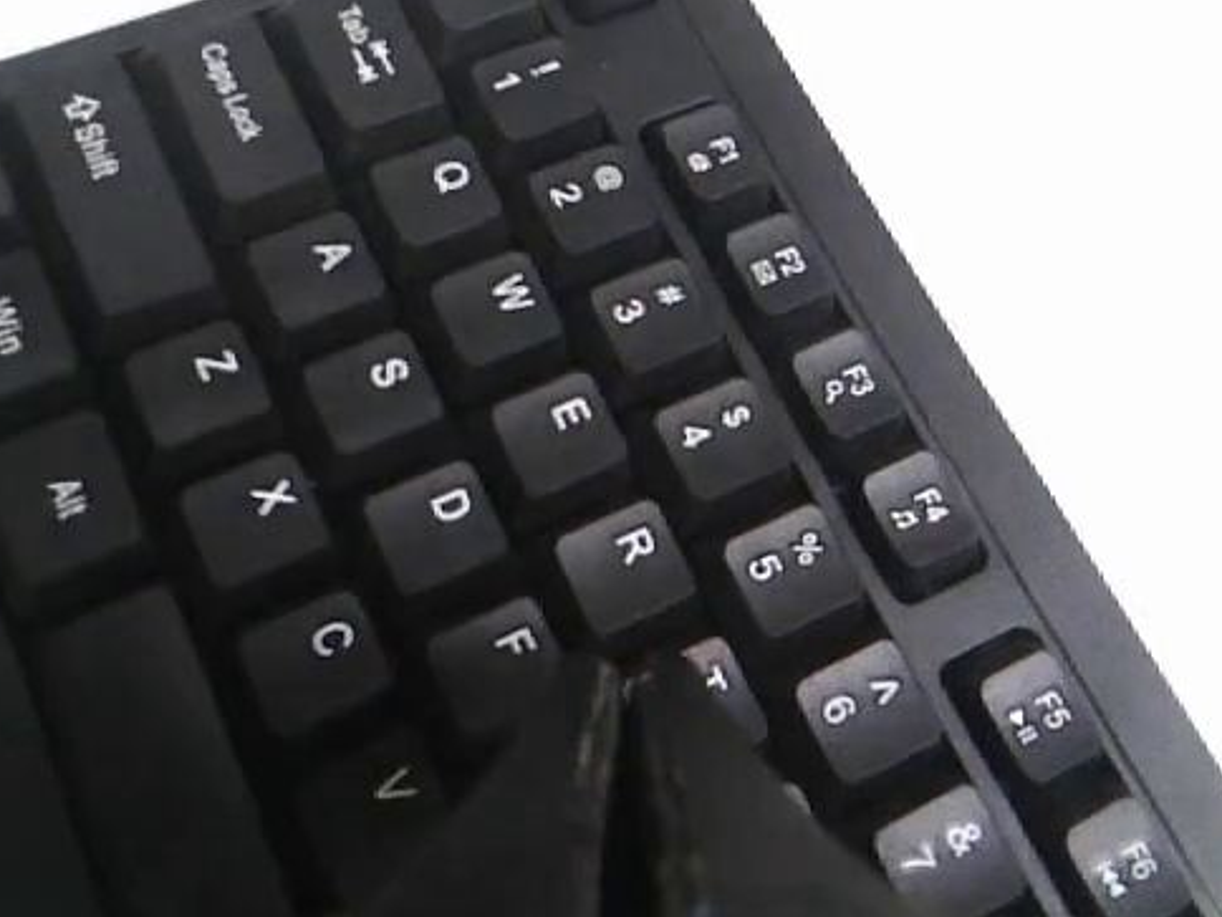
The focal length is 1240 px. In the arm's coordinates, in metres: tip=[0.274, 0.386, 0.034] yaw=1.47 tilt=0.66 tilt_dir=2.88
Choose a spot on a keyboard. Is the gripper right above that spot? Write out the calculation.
Keyboard: pixel (329, 344)
Going straight down, the gripper lands at: (583, 816)
Gap right in the picture ~ -0.034 m
Gap up in the picture ~ 0.058 m
Picture right, in the arm's axes = (cos(yaw), sin(yaw)) = (cos(1.47), sin(1.47)) = (0.101, 0.995)
Picture up, in the arm's axes = (-sin(yaw), cos(yaw)) = (-0.995, 0.101)
Move = gap right * picture right + gap up * picture up = -0.034 * (0.101, 0.995) + 0.058 * (-0.995, 0.101) = (-0.061, -0.028) m
New position = tip + move = (0.274, 0.386) + (-0.061, -0.028) = (0.213, 0.358) m
Distance to move = sqrt((-0.061)**2 + (-0.028)**2) = 0.067 m
Lined up (within 0.02 m)? 0.067 >= 0.02, so no
